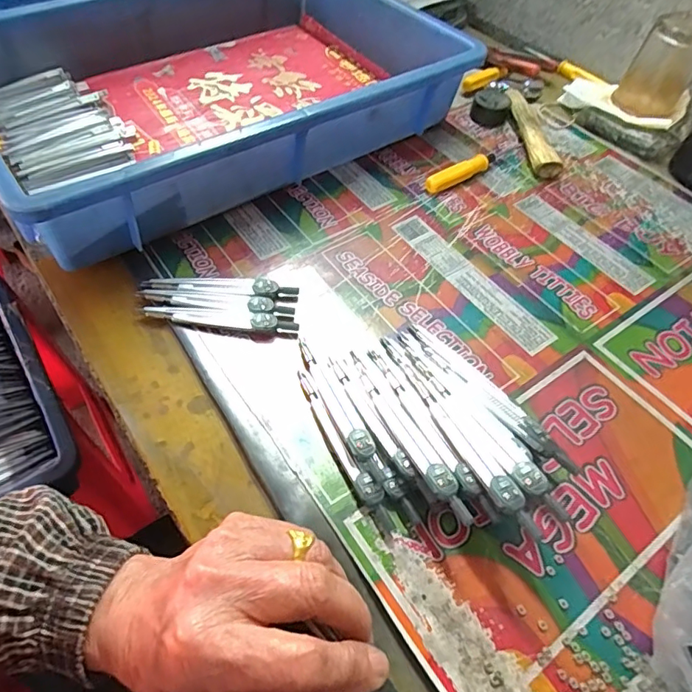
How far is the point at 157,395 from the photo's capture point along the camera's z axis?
319mm

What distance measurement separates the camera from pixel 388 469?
30.3 centimetres

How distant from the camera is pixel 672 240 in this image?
1.519 feet

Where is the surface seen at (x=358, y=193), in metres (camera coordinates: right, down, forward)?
(0.010, -0.138, 0.456)

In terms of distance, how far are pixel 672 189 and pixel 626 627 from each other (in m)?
0.40

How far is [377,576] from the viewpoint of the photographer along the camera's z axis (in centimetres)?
27.4

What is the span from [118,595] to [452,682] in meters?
0.16

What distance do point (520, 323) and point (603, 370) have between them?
0.06 meters

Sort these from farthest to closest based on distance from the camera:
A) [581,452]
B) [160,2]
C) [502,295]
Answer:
[160,2] > [502,295] > [581,452]

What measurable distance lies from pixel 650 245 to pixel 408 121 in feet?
0.78

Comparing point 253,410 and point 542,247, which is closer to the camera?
point 253,410

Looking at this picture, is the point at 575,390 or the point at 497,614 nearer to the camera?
the point at 497,614

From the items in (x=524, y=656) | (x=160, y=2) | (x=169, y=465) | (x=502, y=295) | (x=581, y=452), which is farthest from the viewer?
(x=160, y=2)

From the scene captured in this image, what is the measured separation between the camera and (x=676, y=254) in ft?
1.49

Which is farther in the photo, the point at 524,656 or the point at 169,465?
the point at 169,465

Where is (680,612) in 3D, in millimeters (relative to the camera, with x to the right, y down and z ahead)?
(162, 130, 272)

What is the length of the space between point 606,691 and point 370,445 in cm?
15.8

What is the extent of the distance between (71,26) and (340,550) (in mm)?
529

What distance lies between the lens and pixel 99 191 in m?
0.31

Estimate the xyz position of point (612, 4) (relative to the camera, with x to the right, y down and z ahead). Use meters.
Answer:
(0.281, -0.365, 0.557)

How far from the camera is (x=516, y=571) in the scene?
0.949ft

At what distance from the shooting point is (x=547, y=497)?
27.4 centimetres

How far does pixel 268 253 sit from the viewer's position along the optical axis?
0.40 meters
